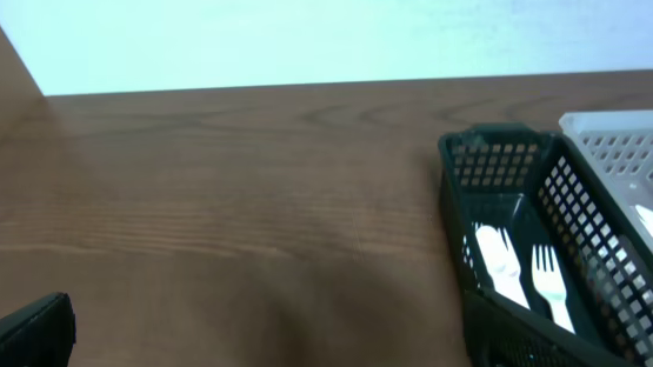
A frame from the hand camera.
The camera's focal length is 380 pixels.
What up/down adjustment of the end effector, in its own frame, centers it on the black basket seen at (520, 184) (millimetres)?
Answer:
down by 128
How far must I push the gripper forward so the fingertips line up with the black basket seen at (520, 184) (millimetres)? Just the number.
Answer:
311
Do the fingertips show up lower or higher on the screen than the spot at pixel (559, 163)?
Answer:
lower
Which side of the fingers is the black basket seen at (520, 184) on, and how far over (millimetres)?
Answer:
right by 272
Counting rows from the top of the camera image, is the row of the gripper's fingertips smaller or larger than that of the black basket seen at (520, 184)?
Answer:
larger
